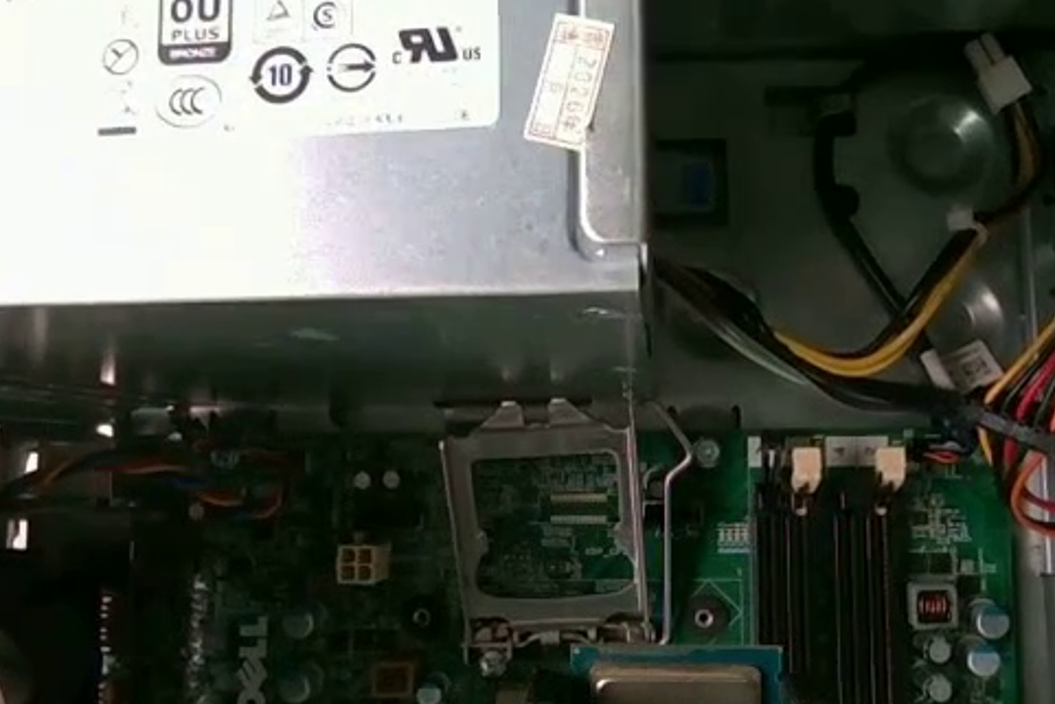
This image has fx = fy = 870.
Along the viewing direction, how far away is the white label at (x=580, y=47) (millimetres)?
~96mm

